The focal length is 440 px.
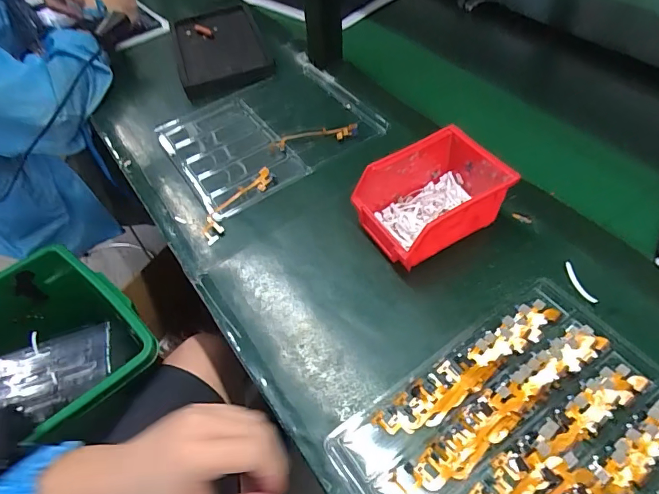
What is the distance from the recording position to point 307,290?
470 millimetres

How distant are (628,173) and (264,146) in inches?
18.37

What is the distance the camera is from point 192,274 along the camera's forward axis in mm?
501

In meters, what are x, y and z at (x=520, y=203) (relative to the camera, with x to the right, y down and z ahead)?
(0.221, -0.050, 0.515)

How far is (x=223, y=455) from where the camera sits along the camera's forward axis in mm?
273

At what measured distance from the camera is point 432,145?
0.501 meters

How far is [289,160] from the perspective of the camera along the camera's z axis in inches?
23.56

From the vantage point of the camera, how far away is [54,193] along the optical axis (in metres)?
0.948

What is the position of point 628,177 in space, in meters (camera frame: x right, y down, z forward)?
(0.363, -0.084, 0.543)

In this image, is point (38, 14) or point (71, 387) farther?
point (38, 14)

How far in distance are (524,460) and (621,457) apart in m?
0.075

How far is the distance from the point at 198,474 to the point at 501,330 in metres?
0.291

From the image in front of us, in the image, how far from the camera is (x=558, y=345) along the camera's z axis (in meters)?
0.407

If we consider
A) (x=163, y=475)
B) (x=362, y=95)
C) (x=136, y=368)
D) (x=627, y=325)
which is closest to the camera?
(x=163, y=475)

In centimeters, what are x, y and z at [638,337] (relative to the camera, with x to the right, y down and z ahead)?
(29.6, 8.7, 42.9)

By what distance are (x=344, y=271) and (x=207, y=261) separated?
0.533ft

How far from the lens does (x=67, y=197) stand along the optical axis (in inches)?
38.29

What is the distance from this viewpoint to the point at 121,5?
961 millimetres

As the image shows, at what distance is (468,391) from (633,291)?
0.206 metres

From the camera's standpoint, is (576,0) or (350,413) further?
(576,0)

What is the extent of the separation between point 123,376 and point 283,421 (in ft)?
1.093

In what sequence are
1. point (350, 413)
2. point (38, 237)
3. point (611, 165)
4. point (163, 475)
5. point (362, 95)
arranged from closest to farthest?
point (163, 475) → point (350, 413) → point (611, 165) → point (362, 95) → point (38, 237)

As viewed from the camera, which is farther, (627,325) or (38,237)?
(38,237)
